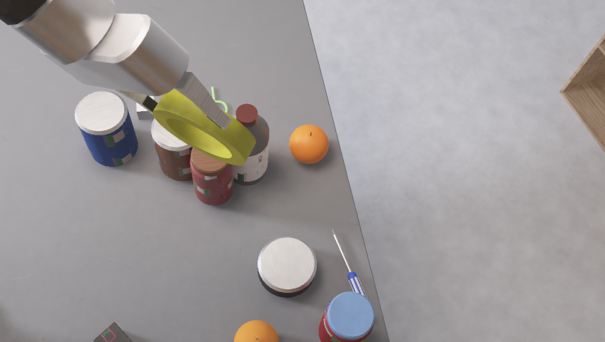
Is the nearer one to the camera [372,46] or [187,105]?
[187,105]

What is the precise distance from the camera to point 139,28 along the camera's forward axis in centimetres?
52.0

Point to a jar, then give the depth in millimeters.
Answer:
[347,318], 840 millimeters

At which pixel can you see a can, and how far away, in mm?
(107, 128), 930 mm

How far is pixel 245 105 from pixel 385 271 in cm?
105.6

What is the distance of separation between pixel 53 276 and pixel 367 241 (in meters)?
1.08

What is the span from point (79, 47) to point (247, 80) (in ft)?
1.93

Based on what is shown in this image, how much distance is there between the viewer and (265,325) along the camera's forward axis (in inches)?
34.93

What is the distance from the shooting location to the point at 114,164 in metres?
1.01

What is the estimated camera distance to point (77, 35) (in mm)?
529

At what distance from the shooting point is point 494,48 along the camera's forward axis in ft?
7.25

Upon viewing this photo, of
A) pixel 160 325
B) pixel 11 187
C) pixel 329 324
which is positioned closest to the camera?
pixel 329 324

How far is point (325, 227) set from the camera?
3.304 feet

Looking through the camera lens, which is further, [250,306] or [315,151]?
[315,151]

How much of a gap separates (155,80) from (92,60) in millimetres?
58

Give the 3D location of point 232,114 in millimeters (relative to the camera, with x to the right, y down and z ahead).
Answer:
(-115, -93, 1082)

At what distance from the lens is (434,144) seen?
2.03m

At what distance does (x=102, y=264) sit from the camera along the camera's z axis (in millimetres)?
956

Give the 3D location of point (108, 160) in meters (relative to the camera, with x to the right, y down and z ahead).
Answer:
(-0.295, -0.016, 1.001)
